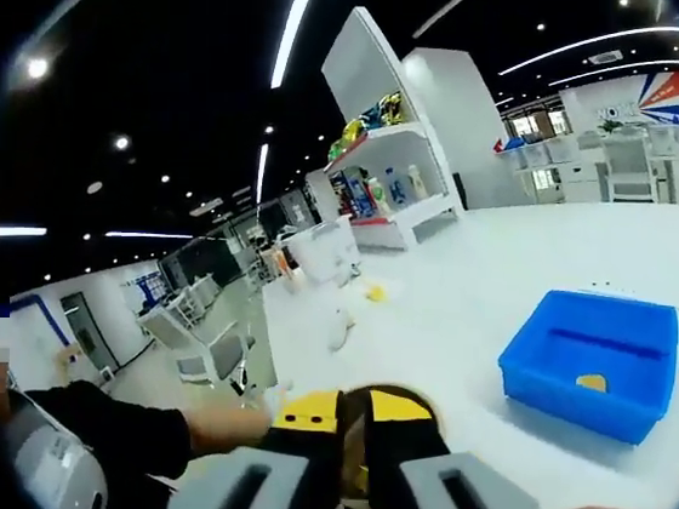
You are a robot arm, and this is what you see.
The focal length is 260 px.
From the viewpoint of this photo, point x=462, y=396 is 0.29m away.
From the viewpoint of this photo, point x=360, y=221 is 1.31m away.
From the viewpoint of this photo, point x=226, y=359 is 1.34m away.
